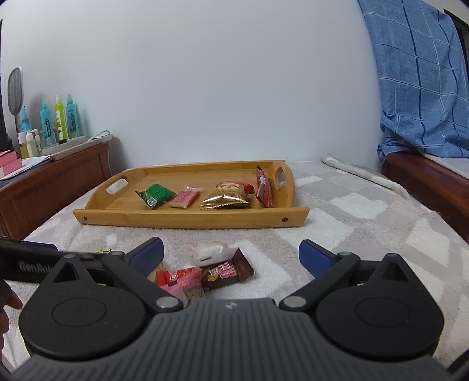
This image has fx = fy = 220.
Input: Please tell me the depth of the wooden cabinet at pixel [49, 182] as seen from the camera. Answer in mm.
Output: The wooden cabinet at pixel [49, 182] sits about 433 mm away.
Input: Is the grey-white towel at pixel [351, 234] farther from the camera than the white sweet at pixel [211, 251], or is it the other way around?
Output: The grey-white towel is farther.
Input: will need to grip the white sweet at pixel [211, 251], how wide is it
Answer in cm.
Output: It's about 2.1 cm across.
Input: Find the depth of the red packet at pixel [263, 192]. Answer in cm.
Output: Estimated at 30.9 cm.
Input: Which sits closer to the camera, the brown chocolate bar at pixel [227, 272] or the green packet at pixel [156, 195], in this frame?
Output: Should be the brown chocolate bar.
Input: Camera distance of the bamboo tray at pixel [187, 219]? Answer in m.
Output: Depth: 0.286 m.
